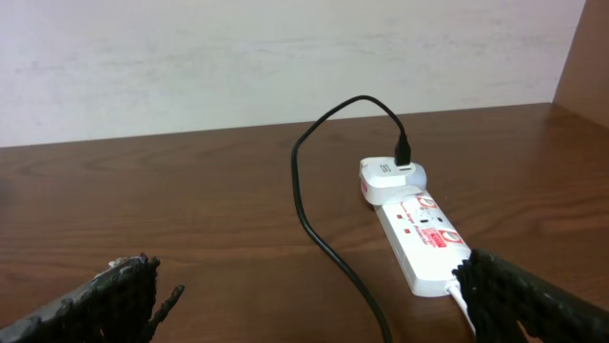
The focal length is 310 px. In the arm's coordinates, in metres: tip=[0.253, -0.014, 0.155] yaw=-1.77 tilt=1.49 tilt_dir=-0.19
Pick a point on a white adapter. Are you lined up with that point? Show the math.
White adapter: at (392, 182)
Going straight down, the gripper lands: below the image
Offset right in the image ≈ 0.091 m
Offset up in the image ≈ 0.225 m
Image right, in the arm's axes = (cos(yaw), sin(yaw)) = (cos(-1.77), sin(-1.77)) = (-0.198, -0.980)
Image up, in the arm's axes = (-sin(yaw), cos(yaw)) = (0.980, -0.198)
Move = offset right × image right + offset up × image up = 0.091 × (-0.198, -0.980) + 0.225 × (0.980, -0.198) = (0.202, -0.134) m
Target = tip + move = (0.253, -0.014) + (0.202, -0.134) = (0.455, -0.148) m
Length of the move = √(0.202² + (-0.134)²) = 0.242 m
Lined up (within 0.02 m)? 0.242 ≥ 0.02, so no
